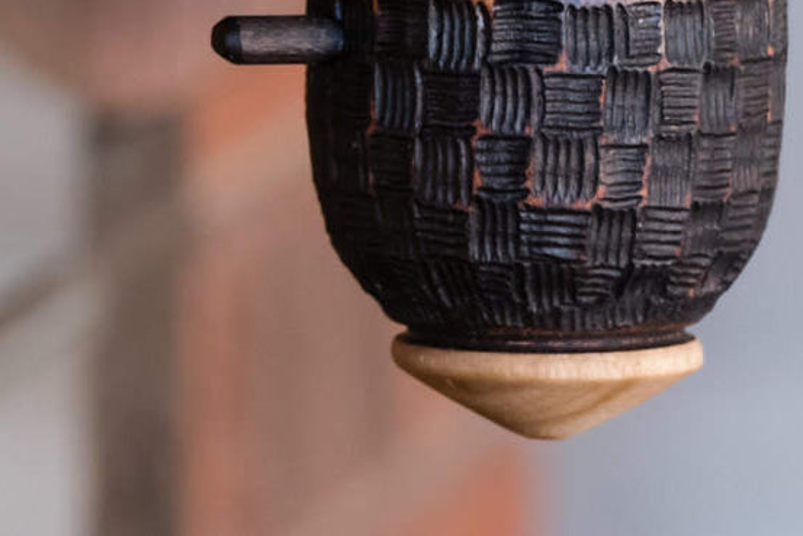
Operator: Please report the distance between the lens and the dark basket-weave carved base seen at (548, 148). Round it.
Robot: 59 centimeters.
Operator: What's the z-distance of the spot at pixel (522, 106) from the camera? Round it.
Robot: 59 centimeters.
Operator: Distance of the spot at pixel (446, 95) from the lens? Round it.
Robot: 59 centimeters.
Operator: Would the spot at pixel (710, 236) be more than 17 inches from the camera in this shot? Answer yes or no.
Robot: Yes.
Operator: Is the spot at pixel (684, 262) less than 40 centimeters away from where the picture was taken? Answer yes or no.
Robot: No.
